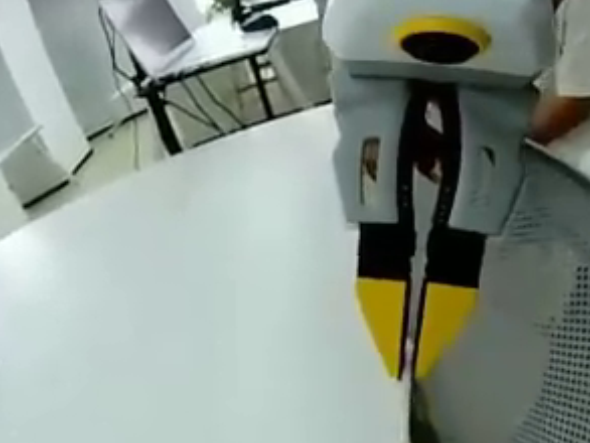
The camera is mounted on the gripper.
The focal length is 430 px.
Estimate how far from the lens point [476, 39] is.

10.2 cm.

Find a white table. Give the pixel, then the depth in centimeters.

[119, 409], 36.3 cm

